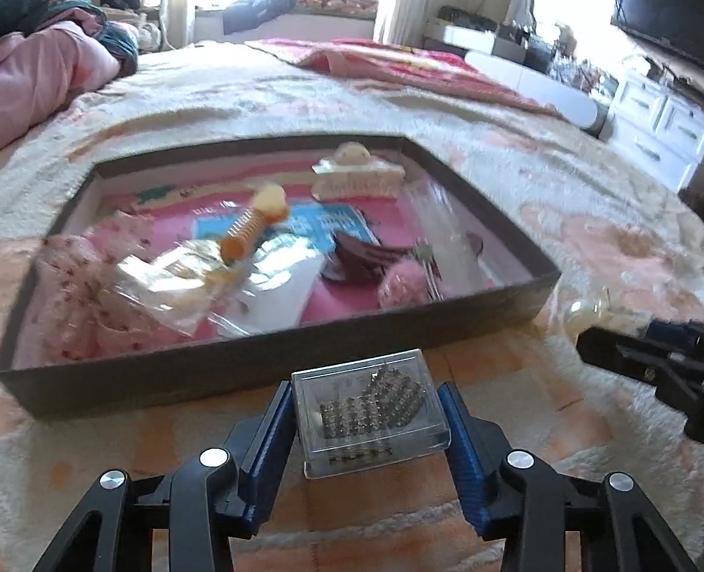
In this image, the depth of the surface at (244,95) is roughly 52 centimeters.
The camera sees the surface at (374,319) at a depth of 14 centimeters.
Of the surface at (575,294) and the surface at (428,18), nearest the camera position is the surface at (575,294).
Comparing the surface at (545,180) with the surface at (450,136), the nearer to the camera is the surface at (545,180).
The surface at (503,447) sits 8 centimeters from the camera.
